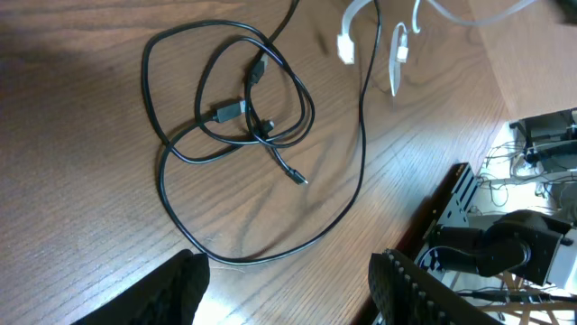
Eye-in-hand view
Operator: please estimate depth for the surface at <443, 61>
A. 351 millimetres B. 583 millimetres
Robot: B. 583 millimetres
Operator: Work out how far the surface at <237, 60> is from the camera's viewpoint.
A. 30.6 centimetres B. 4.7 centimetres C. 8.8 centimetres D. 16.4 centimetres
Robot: A. 30.6 centimetres
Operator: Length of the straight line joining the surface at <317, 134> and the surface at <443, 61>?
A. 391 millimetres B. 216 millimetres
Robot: A. 391 millimetres
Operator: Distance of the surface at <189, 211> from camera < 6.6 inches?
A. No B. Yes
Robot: A. No
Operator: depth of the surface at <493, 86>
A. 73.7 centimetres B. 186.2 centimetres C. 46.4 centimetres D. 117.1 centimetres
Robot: A. 73.7 centimetres
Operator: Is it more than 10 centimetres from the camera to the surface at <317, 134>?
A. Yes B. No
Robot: A. Yes
